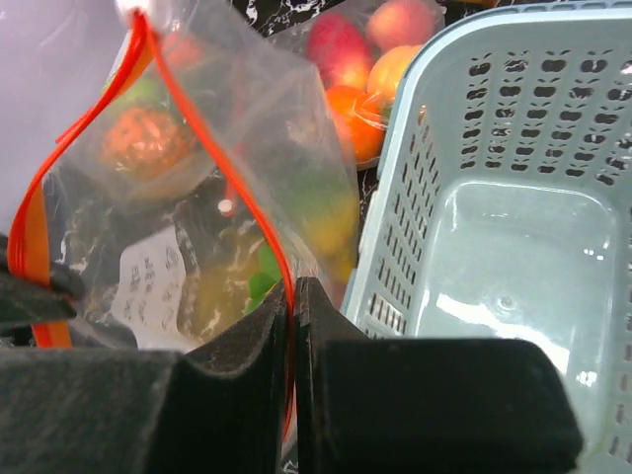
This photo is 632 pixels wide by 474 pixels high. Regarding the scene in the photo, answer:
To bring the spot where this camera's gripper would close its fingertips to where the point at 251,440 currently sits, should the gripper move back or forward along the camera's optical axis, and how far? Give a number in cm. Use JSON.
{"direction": "back", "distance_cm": 8.2}

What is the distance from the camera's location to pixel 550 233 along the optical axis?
343mm

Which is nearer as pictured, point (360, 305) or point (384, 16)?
point (360, 305)

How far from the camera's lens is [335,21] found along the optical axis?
0.431 metres

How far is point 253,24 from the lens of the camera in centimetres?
54.7

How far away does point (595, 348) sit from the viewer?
306 mm

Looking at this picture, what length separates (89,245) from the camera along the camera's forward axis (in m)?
0.504

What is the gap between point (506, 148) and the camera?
0.317m

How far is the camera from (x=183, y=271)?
45.0 cm

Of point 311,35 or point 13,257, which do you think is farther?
point 311,35

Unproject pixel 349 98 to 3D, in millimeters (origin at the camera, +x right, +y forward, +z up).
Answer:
(31, 368, 135)

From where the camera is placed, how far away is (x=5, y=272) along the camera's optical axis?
126mm

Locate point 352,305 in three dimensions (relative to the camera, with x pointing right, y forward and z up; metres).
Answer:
(0.019, 0.212, -0.035)

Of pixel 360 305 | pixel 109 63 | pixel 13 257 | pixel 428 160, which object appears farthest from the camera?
pixel 109 63

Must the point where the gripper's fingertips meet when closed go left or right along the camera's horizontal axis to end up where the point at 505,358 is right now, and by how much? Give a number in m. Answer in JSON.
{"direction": "right", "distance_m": 0.025}

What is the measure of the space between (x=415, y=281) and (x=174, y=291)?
10.58 inches

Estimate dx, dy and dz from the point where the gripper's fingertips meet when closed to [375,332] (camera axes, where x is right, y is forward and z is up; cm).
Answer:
(4.7, 10.4, -4.3)

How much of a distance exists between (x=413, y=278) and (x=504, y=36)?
0.644ft

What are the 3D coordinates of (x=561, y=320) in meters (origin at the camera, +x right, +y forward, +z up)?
(0.203, 0.320, -0.066)

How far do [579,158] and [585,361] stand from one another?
0.542 ft

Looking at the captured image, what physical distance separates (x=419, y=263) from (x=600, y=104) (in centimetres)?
17.7

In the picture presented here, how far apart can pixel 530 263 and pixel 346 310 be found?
21.6cm

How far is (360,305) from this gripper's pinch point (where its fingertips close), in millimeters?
74

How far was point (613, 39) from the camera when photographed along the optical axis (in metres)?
0.220

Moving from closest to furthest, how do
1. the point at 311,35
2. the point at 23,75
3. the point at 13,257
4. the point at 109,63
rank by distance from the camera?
the point at 13,257 < the point at 311,35 < the point at 23,75 < the point at 109,63

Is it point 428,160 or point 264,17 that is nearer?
point 428,160

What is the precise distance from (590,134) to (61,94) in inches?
26.47
